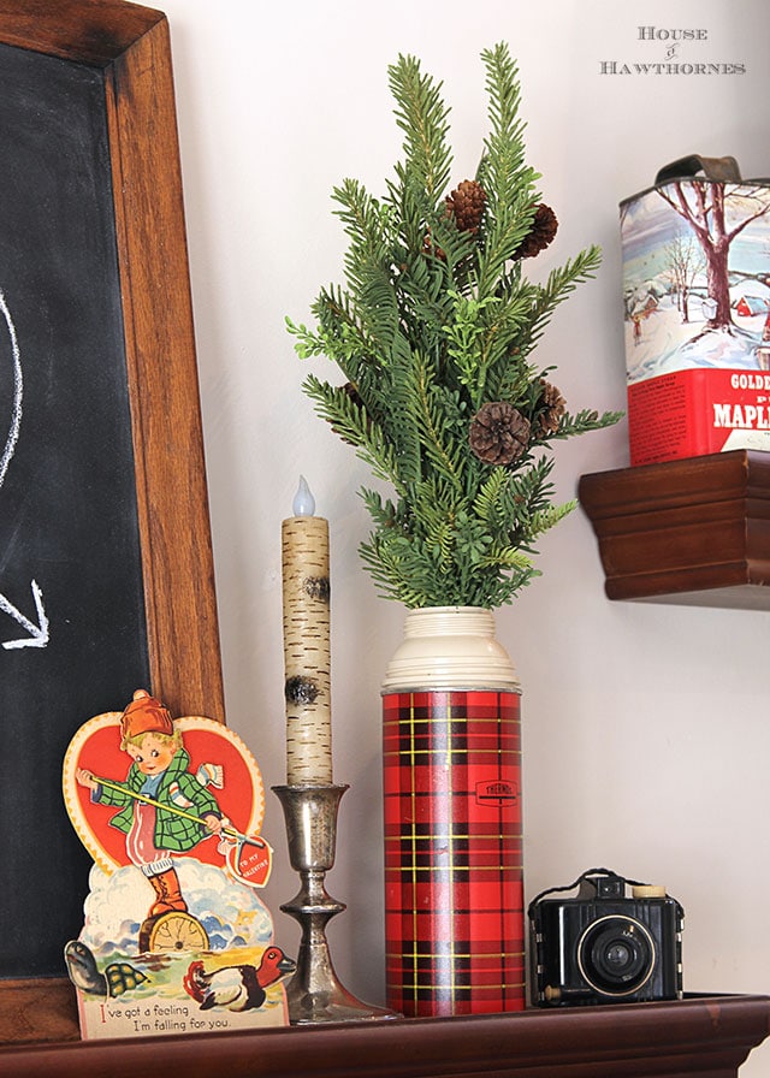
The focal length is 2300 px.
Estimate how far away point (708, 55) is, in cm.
189.6
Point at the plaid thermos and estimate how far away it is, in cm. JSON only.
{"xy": [451, 819], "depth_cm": 146.6}
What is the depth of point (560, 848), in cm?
169.3
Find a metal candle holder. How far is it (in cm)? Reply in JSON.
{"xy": [317, 907], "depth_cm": 144.8}
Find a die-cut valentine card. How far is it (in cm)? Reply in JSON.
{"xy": [171, 877], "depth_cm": 137.8}
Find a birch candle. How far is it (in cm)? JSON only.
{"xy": [307, 645], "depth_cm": 146.9}
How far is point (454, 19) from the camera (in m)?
1.750
